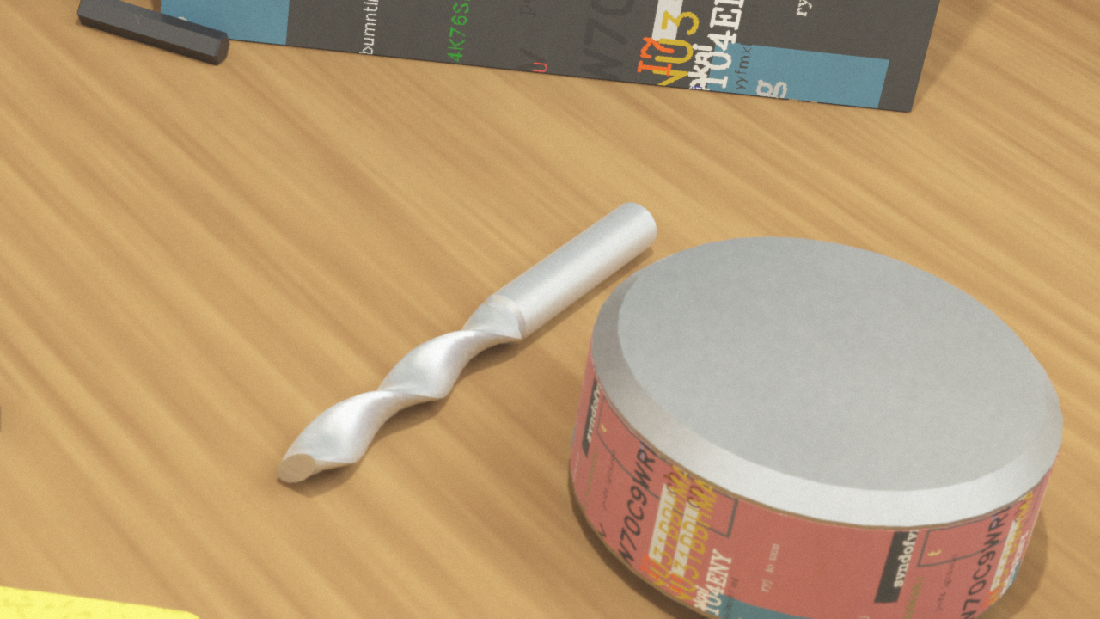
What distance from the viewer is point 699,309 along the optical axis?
1.334 feet

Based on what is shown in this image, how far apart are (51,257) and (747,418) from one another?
155 mm

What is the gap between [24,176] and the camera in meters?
0.48

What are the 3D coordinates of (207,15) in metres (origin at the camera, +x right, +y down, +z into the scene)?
(-0.081, -0.070, 0.535)

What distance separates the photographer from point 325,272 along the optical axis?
463mm

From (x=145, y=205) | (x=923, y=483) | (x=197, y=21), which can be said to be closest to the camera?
(x=923, y=483)

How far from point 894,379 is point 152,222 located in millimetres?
163

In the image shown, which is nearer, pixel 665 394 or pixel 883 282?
pixel 665 394

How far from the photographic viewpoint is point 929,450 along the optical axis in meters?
0.38

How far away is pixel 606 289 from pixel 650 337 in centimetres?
7.7

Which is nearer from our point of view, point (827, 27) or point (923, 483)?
point (923, 483)

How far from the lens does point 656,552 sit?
0.39 m

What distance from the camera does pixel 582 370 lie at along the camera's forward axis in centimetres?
44.7

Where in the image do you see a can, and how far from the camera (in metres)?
[811, 435], 0.379 metres

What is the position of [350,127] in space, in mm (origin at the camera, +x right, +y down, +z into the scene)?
(-45, -41, 514)

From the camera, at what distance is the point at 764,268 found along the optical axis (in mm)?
421

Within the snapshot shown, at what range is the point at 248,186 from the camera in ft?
1.60
